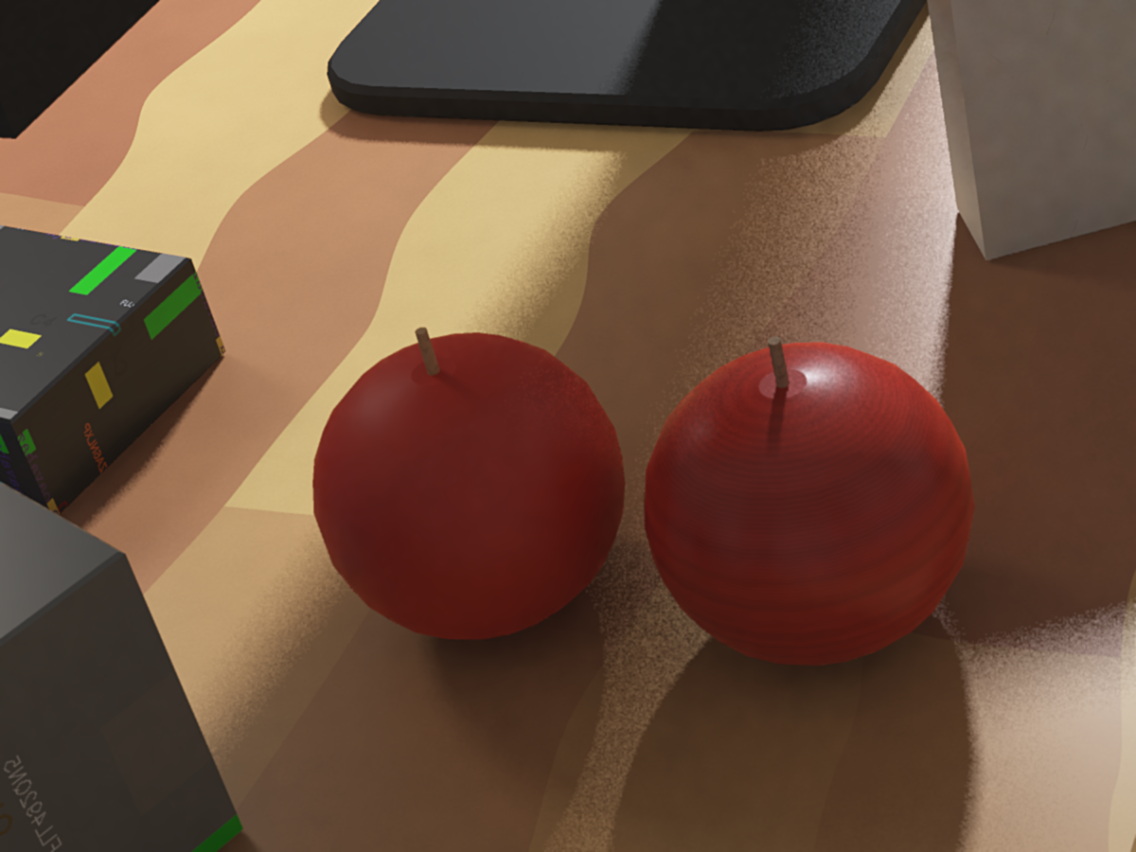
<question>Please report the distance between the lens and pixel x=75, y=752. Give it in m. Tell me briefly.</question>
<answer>0.44 meters from the camera.</answer>
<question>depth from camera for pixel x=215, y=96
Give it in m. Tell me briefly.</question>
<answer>Roughly 0.73 meters from the viewpoint.</answer>
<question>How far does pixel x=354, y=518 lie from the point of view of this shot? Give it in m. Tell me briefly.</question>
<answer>0.48 meters from the camera.</answer>
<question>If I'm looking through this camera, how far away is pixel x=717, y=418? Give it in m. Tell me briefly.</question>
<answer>0.45 meters or so.</answer>
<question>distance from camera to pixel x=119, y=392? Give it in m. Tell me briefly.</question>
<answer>Roughly 0.58 meters.</answer>
